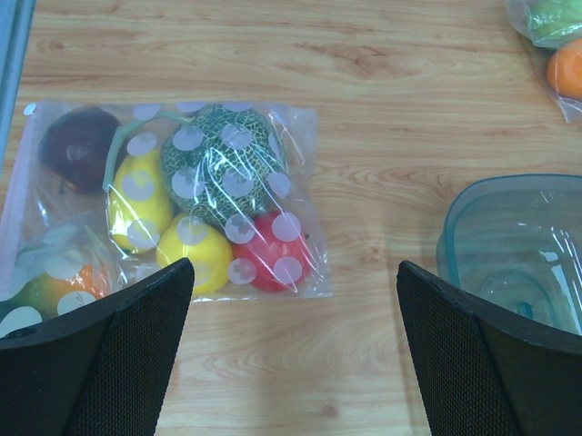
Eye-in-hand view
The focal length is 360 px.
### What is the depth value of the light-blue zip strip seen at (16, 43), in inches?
approx. 17.5 in

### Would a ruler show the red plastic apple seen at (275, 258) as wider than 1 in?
yep

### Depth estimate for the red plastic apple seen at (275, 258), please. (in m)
approx. 0.314 m

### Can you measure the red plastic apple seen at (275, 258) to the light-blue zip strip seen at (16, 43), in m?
approx. 0.442 m

